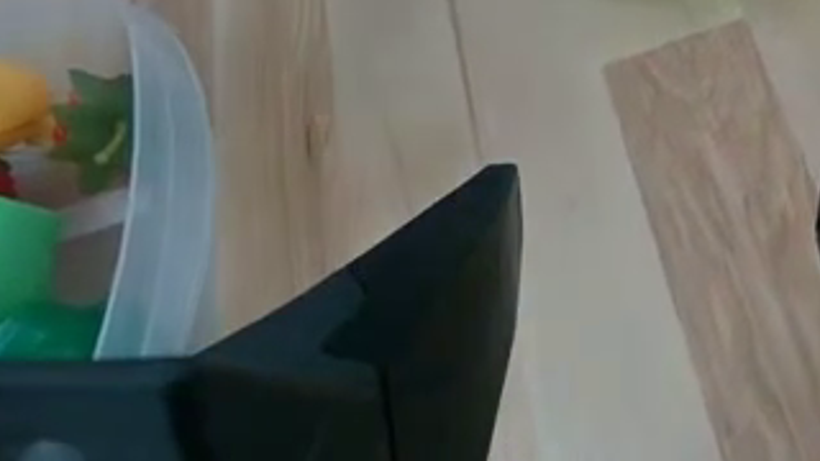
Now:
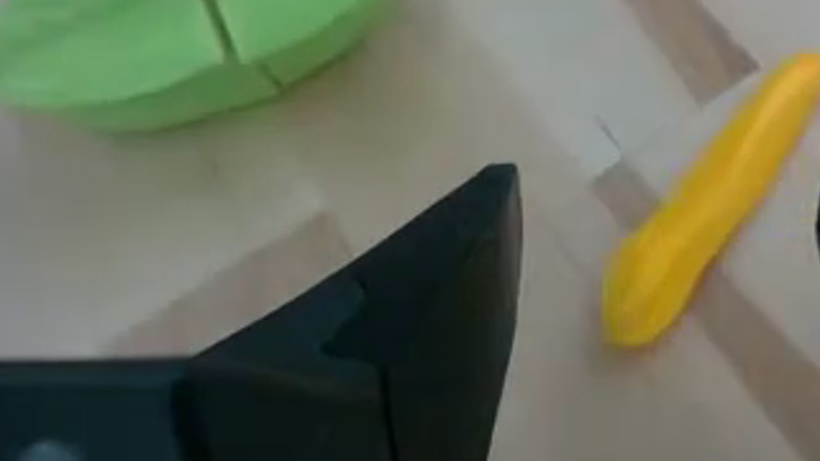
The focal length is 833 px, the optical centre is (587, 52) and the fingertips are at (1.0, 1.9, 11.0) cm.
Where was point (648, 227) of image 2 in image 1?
out of view
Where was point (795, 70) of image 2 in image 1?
out of view
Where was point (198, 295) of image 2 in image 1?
[659, 52]
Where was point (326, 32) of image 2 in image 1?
out of view
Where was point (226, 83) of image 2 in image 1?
out of view
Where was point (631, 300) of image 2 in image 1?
out of view
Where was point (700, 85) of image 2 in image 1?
out of view
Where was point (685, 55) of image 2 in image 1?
out of view
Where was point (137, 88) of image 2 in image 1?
out of view
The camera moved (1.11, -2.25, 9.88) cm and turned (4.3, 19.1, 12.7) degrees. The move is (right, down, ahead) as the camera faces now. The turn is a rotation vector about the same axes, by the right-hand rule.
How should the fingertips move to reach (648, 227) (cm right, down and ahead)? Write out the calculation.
Match in image 1: out of view, so can't triangulate
Estimated depth ≈ 14.9 cm
Right of the camera = (x − centre x) × depth / focal length = (648 − 587) × 14.9 / 833 = 1.1 cm
Down from the camera = (y − centre y) × depth / focal length = (227 − 52) × 14.9 / 833 = 3.1 cm
Offset = (right, down, depth) − fingertips = (1.1, 3.1, 14.9) − (1.0, 1.9, 11.0) = (0.1, 1.2, 3.9) cm
Between the fingers? no
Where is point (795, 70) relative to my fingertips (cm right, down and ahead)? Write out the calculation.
Match in image 1: out of view, so can't triangulate
Estimated depth ≈ 16.4 cm
Right of the camera = (x − centre x) × depth / focal length = (795 − 587) × 16.4 / 833 = 4.1 cm
Down from the camera = (y − centre y) × depth / focal length = (70 − 52) × 16.4 / 833 = 0.4 cm
Offset = (right, down, depth) − fingertips = (4.1, 0.4, 16.4) − (1.0, 1.9, 11.0) = (3.1, -1.5, 5.4) cm
Between the fingers? no
